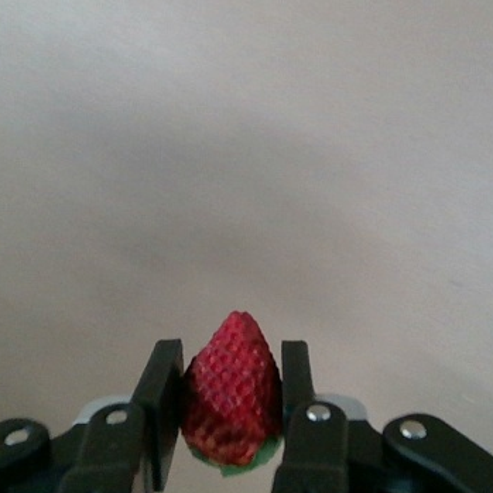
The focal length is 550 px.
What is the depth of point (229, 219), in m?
0.301
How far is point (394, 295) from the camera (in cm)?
28.4
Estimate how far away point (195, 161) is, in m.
0.305
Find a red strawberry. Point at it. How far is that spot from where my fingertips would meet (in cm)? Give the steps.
Where the fingertips would meet: at (231, 370), depth: about 16.4 cm
Red strawberry: at (230, 387), depth: about 13.9 cm
Forward = object depth - fingertip depth = 13.9 - 16.4 = -2.5 cm
Right of the fingertips: about 0.1 cm
Down from the fingertips: about -0.5 cm
Total distance = sqrt(forward^2 + right^2 + down^2) = sqrt((-2.5)^2 + 0.1^2 + (-0.5)^2) = 2.6 cm
